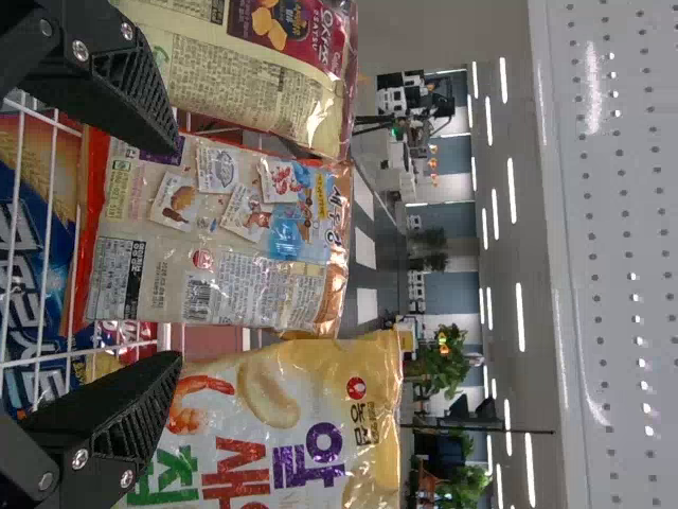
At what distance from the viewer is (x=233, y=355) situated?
0.33 meters

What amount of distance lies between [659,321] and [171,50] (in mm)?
408

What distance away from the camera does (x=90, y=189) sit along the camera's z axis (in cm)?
30.8

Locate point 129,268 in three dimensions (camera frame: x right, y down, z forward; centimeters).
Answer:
(-16.1, 1.3, 31.3)

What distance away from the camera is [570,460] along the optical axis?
30.5cm

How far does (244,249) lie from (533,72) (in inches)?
10.81

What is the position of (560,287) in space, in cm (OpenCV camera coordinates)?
(16.4, 2.7, 31.4)

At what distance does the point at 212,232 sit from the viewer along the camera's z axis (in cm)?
33.3

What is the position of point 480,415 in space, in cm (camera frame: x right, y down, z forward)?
(182.1, 218.0, 553.9)

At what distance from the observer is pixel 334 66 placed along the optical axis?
383 millimetres

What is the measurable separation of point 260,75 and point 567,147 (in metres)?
0.25

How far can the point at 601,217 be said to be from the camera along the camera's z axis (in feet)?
1.03

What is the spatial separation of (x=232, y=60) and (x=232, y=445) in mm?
293

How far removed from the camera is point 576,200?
317 mm

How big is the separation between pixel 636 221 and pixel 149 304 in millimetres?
371

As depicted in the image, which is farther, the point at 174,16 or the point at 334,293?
the point at 334,293

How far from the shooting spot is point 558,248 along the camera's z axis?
0.32 m

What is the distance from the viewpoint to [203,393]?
309 mm
